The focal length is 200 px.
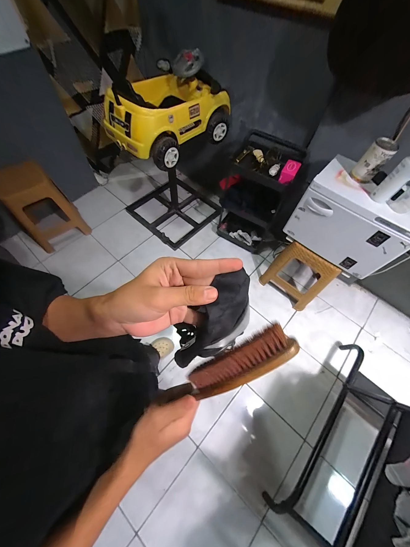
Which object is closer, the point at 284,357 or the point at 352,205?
the point at 284,357

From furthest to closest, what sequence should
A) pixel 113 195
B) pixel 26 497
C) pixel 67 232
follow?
1. pixel 113 195
2. pixel 67 232
3. pixel 26 497

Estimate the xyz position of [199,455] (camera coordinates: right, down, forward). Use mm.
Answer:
(-31, 919, 1018)

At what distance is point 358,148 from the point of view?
97.5cm

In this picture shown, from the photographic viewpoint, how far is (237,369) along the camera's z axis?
0.239 metres

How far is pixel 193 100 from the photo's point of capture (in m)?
1.062

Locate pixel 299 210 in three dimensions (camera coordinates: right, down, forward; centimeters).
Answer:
(44.8, -30.2, 96.8)

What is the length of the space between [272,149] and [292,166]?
0.560 feet

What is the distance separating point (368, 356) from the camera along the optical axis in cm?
127.8

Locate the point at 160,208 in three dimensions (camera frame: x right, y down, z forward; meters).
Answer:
(-0.393, -0.575, 1.777)

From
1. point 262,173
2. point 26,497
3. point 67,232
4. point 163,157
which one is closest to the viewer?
point 26,497

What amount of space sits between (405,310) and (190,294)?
189.8cm

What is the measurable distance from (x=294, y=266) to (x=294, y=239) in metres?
0.578

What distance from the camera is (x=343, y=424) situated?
1.112 m

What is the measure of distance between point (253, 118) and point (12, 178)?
5.019ft

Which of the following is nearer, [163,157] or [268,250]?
[163,157]

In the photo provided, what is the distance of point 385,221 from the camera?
773 millimetres

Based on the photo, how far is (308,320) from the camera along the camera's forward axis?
4.567 ft

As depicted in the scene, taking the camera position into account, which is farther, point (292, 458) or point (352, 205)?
point (292, 458)

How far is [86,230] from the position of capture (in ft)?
5.262

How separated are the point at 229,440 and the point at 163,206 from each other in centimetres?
170.1

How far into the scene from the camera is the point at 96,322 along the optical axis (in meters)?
0.223

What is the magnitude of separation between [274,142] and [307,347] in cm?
129.9
